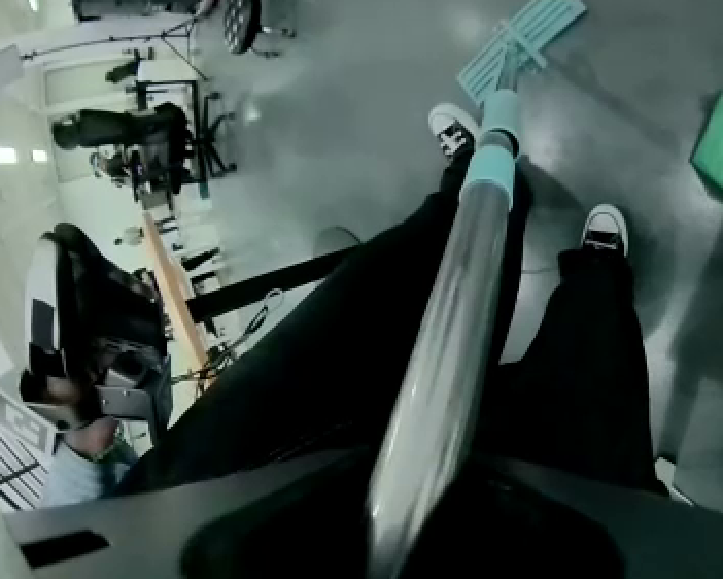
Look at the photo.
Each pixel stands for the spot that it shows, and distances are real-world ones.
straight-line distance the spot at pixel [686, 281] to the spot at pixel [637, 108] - 15.6 inches
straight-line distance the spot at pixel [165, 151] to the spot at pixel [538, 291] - 90.2 inches
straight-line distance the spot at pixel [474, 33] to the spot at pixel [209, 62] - 95.0 inches
